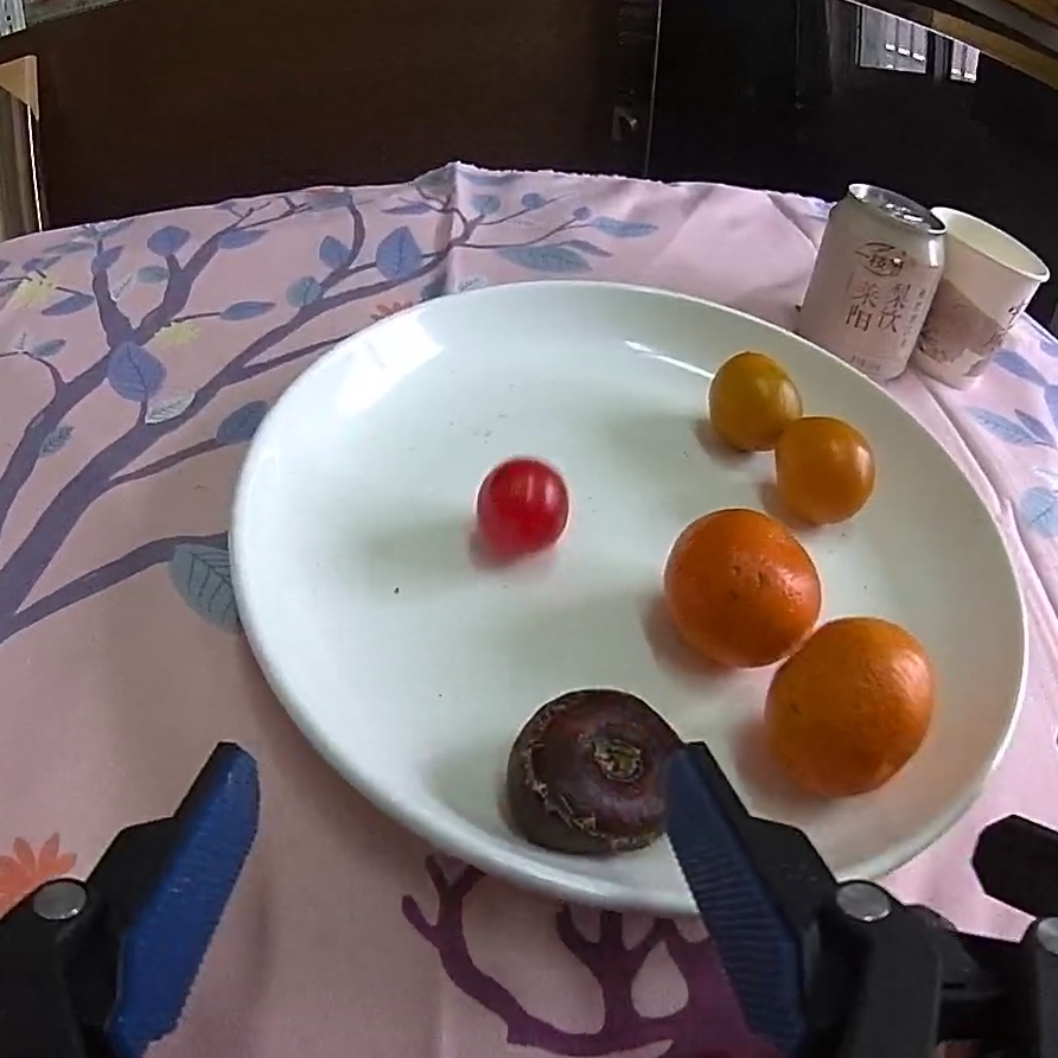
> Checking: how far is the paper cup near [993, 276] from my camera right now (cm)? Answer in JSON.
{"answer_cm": 26.9}
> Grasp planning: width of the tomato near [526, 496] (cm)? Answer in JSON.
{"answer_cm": 2.9}
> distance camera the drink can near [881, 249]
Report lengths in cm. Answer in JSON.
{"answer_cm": 27.4}
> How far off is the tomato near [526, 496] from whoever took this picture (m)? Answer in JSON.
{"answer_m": 0.220}
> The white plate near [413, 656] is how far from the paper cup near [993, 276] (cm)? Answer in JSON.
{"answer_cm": 33.3}
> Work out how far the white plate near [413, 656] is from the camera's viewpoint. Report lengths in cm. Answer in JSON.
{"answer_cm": 20.5}
